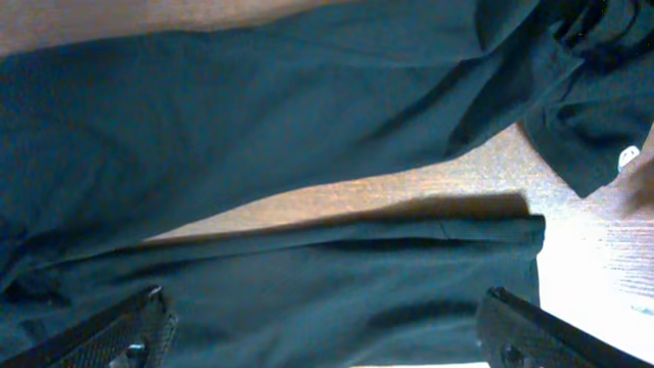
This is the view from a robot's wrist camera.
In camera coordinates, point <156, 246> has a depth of 28.8 cm.
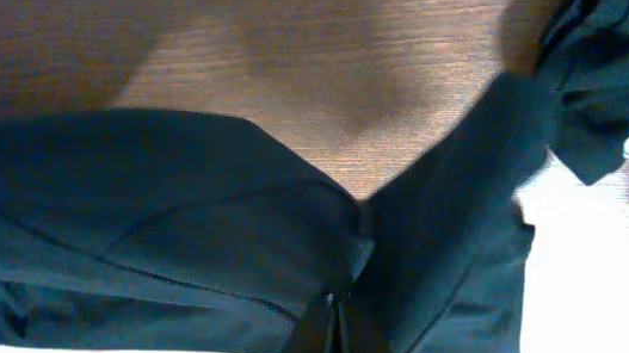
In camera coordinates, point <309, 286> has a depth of 20.5 cm.
